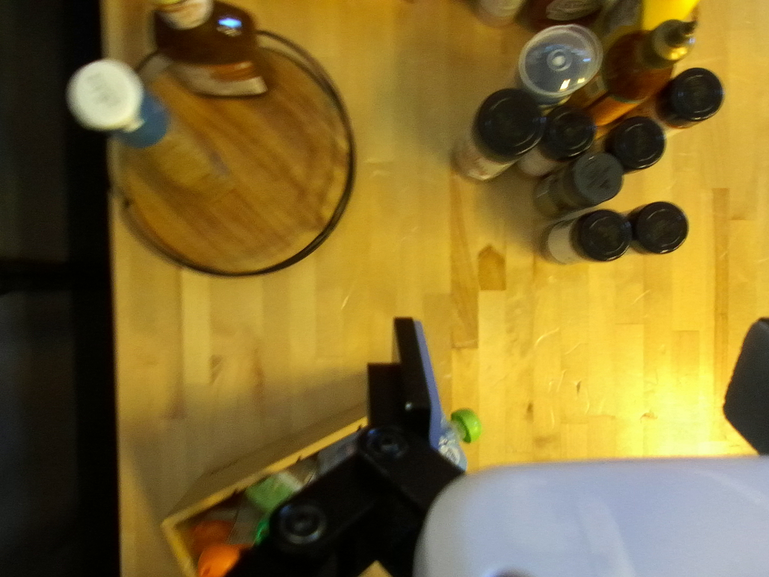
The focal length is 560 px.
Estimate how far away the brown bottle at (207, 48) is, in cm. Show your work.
True span ≈ 7.9 cm
Edge pixels: (158, 48), (257, 48)
Span in pixels = 257 - 158 = 99 px
Depth = focal length × true span / span in pixels = 560 × 7.9 / 99 = 44.7 cm
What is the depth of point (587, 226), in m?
0.47
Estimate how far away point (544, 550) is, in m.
0.07
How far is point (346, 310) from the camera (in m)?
0.59
